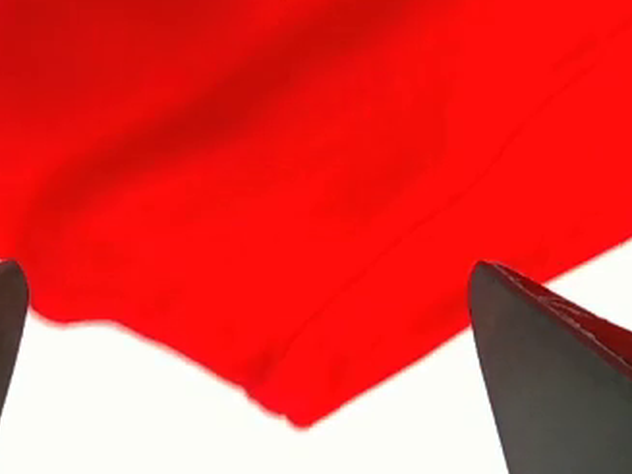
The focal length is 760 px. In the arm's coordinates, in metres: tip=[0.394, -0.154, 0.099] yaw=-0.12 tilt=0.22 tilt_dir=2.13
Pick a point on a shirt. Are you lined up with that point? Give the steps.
Shirt: at (402, 64)
Spot straight below the gripper: (286, 65)
Gap right in the image ≈ 0.031 m
Gap up in the image ≈ 0.004 m
Image right, in the arm's axes = (cos(yaw), sin(yaw)) = (cos(-0.12), sin(-0.12)) = (0.993, -0.120)
Image up, in the arm's axes = (-sin(yaw), cos(yaw)) = (0.120, 0.993)
Move = gap right × image right + gap up × image up = 0.031 × (0.993, -0.120) + 0.004 × (0.120, 0.993) = (0.031, 0.000) m
Goal = tip + move = (0.394, -0.154) + (0.031, 0.000) = (0.425, -0.154) m
Distance to move = √(0.031² + 0.000²) = 0.031 m
Lined up (within 0.02 m)? 0.031 ≥ 0.02, so no
